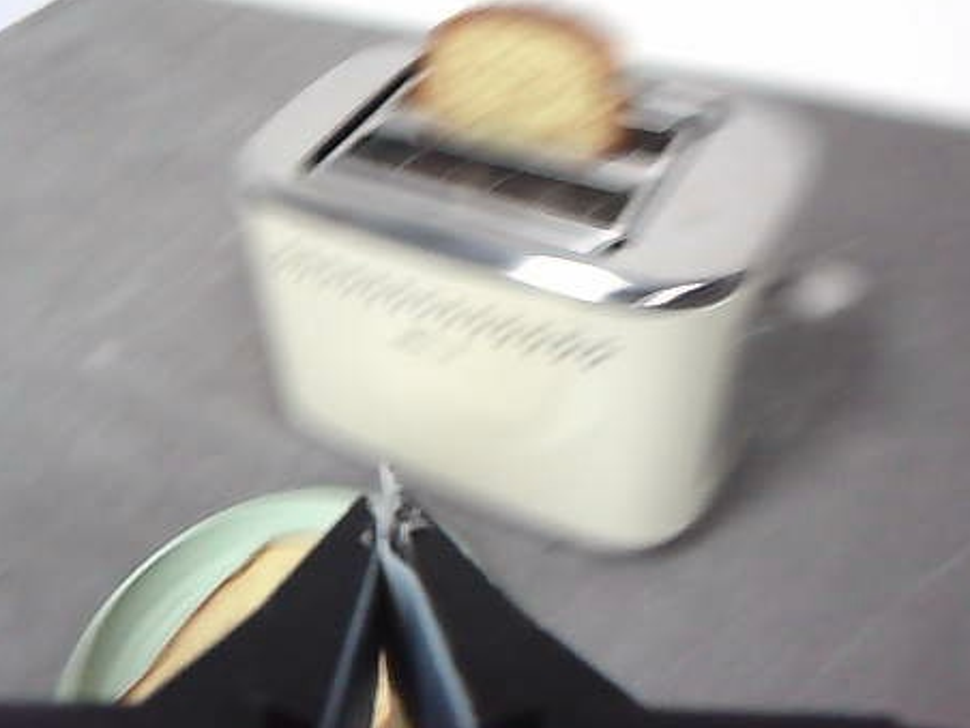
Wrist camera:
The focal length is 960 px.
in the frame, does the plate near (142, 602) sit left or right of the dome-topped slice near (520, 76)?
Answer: left
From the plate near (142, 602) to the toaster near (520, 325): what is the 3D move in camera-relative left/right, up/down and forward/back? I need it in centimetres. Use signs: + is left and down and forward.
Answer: -17.6, -13.6, -7.3
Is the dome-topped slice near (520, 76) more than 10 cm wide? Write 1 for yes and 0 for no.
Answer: 0
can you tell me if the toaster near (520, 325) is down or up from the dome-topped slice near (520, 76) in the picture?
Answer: down
